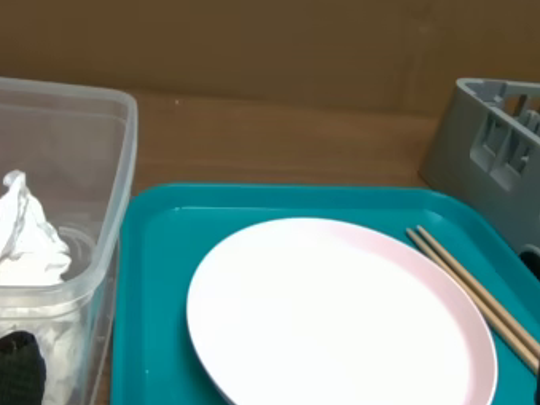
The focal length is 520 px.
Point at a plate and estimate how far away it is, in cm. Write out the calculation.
Location: (343, 342)
Edge pixels: (191, 340), (491, 340)
Span in the image = 491 - 191 = 300 px
Actual span ≈ 17.9 cm
Depth = focal length · actual span / span in the image = 520 · 17.9 / 300 = 31.0 cm
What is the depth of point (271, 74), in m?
0.61
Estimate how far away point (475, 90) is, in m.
0.51
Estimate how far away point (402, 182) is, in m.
0.52
